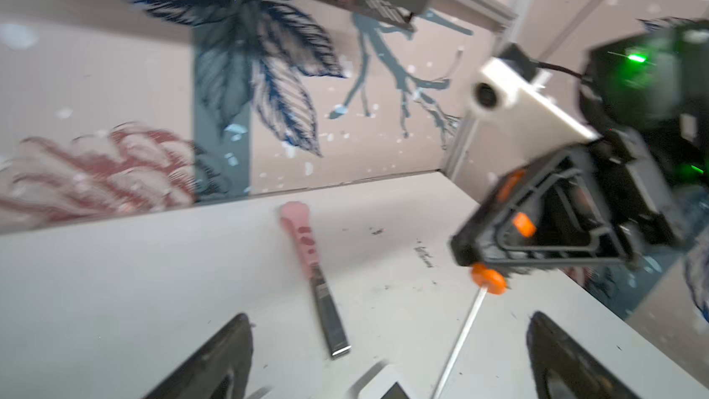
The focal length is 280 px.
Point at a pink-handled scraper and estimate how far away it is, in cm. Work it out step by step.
Position in the image: (309, 258)
Edges: (290, 202), (338, 357)
Apparent size = √((338 - 290)² + (357 - 202)²) = 162 px
Real size ≈ 23.0 cm
Distance = focal length · real size / apparent size = 280 · 23.0 / 162 = 39.8 cm
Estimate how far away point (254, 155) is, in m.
0.511
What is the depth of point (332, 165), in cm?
62.9
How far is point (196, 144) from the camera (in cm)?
44.7
